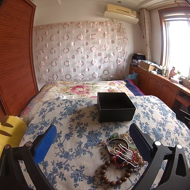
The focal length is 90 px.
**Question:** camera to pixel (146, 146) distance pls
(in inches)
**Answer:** The camera sees pixel (146, 146) at a depth of 2.4 in.

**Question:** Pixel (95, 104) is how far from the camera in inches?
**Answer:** Pixel (95, 104) has a depth from the camera of 16.4 in.

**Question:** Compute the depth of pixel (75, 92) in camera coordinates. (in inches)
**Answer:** The estimated depth of pixel (75, 92) from the camera is 46.3 in.

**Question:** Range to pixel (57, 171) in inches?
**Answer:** Measured from the camera, pixel (57, 171) is 5.5 in away.

